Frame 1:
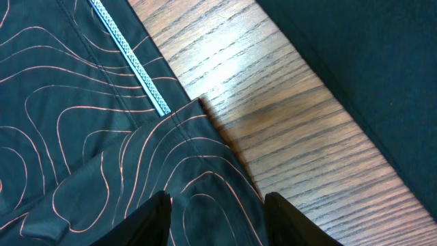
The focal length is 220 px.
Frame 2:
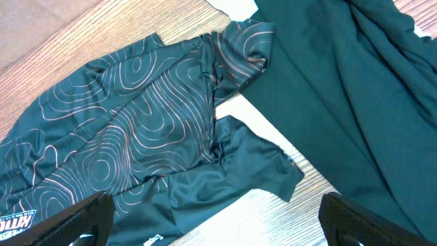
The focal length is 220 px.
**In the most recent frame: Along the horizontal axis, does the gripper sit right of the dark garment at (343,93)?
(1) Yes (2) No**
(2) No

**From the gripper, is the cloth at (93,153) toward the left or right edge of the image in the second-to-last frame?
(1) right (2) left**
(2) left

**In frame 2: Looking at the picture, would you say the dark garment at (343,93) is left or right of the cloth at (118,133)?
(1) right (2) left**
(1) right

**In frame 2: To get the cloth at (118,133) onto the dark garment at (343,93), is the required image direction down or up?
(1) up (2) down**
(1) up

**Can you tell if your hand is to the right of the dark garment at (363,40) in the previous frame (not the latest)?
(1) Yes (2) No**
(2) No

